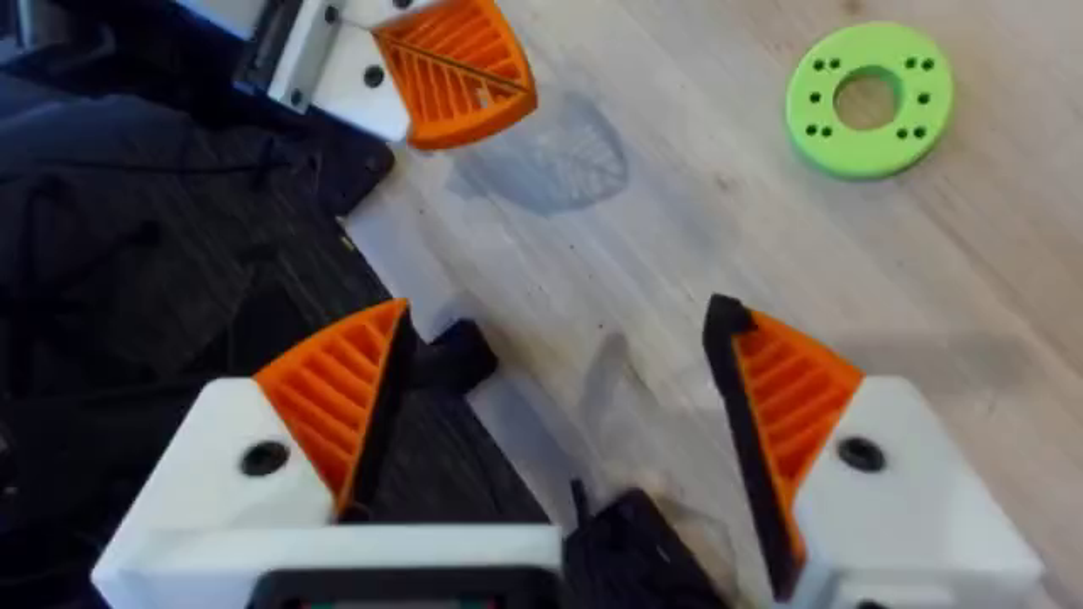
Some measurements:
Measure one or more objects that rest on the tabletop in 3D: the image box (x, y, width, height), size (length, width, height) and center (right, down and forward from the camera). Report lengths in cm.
- green plastic disc: [785, 22, 168, 157]; [8.9, 8.5, 2.0]; [19.2, -11.9, 36.5] cm

